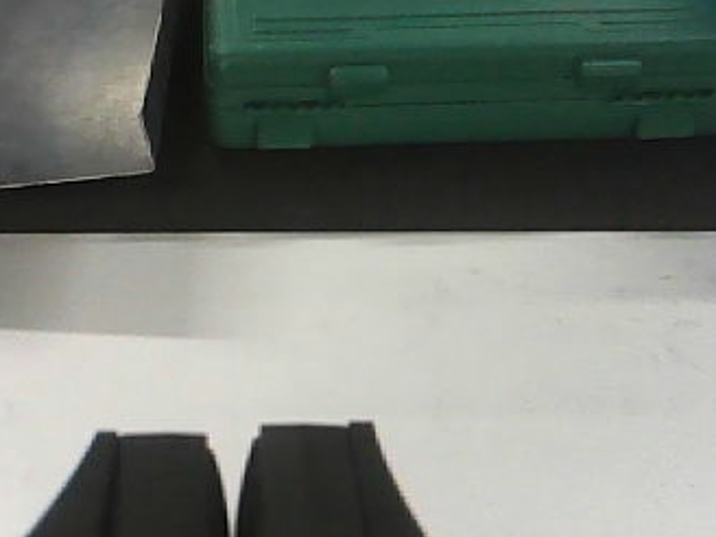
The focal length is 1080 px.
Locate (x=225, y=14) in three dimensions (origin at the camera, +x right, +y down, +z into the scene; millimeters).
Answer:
(-86, -166, 693)

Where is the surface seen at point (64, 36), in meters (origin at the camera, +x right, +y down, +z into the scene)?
(-0.209, -0.167, 0.749)

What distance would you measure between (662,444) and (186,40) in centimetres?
41.6

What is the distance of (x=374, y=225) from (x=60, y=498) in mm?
607

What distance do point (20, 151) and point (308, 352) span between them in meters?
0.209

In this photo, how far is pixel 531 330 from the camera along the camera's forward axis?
2.119ft

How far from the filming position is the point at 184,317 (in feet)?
2.087

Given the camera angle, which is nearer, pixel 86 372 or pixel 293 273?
pixel 86 372

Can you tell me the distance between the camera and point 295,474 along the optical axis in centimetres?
10.6

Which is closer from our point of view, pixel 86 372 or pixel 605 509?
pixel 605 509

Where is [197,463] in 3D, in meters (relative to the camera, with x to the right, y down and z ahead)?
(-0.016, 0.020, 0.109)

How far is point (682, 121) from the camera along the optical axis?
72.0 cm

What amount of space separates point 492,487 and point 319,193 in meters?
0.235

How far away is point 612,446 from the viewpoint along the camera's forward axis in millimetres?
583

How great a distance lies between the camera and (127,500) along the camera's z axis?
102 mm

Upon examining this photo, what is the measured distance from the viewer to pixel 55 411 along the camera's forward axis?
573mm

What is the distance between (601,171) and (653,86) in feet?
0.205

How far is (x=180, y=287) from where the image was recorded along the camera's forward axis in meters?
0.657

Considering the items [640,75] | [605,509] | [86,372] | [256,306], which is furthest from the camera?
[640,75]

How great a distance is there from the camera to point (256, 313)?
64.3 cm

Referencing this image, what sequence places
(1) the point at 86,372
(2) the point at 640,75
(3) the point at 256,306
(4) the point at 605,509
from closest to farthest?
(4) the point at 605,509 < (1) the point at 86,372 < (3) the point at 256,306 < (2) the point at 640,75

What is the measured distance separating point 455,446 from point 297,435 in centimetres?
47.2

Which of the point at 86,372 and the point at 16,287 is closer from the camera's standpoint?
the point at 86,372
